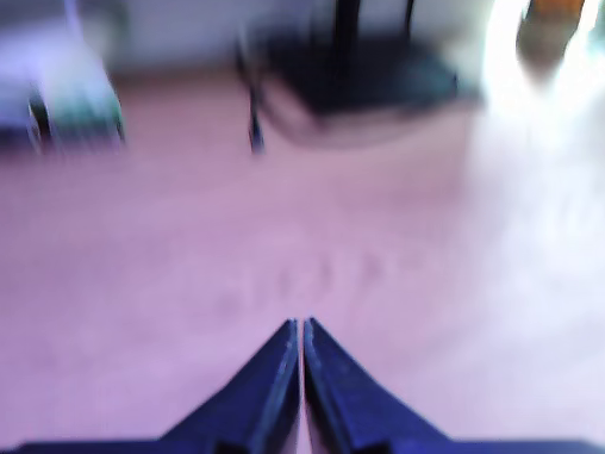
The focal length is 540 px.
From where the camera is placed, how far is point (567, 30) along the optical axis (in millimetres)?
618

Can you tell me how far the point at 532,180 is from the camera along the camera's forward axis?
40.3 centimetres

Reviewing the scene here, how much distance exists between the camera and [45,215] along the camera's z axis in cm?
32.2

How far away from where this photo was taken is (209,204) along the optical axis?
1.133 feet

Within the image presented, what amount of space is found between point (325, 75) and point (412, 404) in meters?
0.340

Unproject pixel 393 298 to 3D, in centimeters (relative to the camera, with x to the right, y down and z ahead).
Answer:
(4.9, 3.9, 29.6)

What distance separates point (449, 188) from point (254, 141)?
14.9 cm

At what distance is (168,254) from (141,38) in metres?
0.291

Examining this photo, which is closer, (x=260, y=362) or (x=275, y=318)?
(x=260, y=362)

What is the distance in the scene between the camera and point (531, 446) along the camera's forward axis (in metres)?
0.058

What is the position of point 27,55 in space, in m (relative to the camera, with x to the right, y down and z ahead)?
(-0.191, -0.119, 0.368)

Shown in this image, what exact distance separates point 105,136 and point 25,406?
0.225 meters

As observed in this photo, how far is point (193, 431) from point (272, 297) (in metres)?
0.206

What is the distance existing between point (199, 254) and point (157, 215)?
4.5 centimetres

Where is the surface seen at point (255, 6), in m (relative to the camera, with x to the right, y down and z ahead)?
(-0.048, -0.223, 0.541)

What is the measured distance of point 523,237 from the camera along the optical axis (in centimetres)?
34.9

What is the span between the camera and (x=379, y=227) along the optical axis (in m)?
0.343

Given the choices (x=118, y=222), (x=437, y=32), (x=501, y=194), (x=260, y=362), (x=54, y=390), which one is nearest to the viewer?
(x=260, y=362)

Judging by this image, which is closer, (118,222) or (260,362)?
(260,362)

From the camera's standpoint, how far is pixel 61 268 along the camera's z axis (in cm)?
28.9

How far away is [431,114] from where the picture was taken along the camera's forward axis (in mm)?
472

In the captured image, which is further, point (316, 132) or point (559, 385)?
point (316, 132)

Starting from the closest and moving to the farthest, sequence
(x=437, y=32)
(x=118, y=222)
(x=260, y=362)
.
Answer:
1. (x=260, y=362)
2. (x=118, y=222)
3. (x=437, y=32)
